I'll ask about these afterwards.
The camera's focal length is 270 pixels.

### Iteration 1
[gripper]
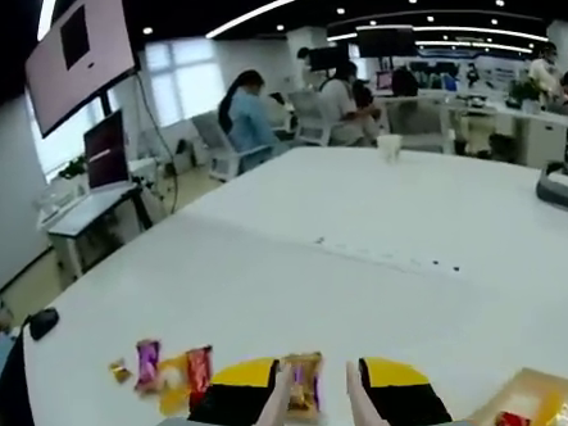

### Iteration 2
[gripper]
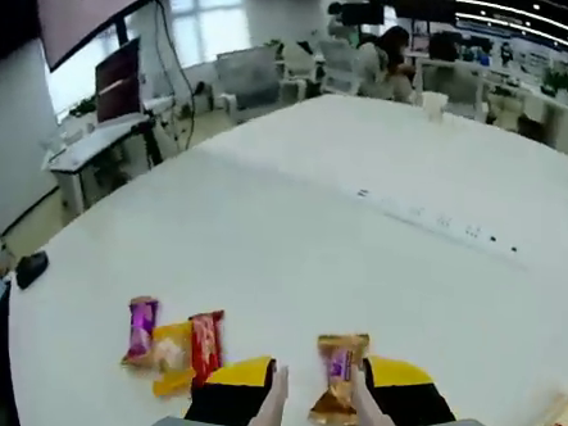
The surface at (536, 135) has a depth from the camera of 194.9 centimeters.
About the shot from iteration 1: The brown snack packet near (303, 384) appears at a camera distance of 21.7 centimeters.
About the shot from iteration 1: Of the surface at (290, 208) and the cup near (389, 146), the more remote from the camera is the cup near (389, 146).
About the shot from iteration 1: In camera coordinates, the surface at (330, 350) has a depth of 26.7 centimeters.
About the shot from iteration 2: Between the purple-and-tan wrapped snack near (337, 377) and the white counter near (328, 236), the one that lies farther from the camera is the white counter.
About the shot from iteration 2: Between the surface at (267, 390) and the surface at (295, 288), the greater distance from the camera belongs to the surface at (295, 288).
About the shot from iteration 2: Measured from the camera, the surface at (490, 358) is 15.9 centimeters away.
